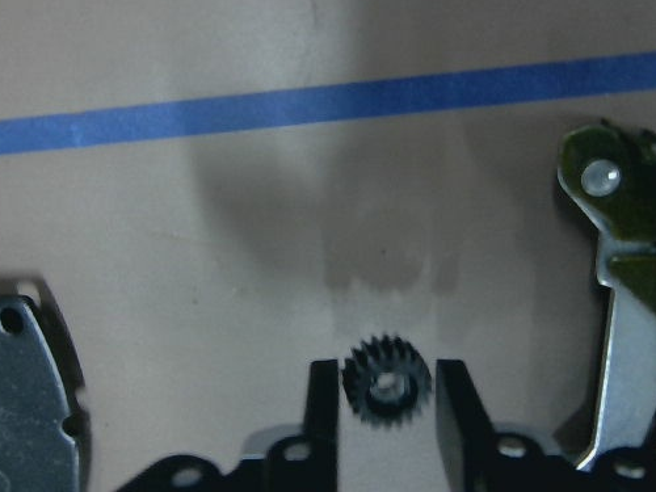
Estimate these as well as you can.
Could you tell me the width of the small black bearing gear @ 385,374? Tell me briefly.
The span of the small black bearing gear @ 385,374 from edge to edge is 2 cm.
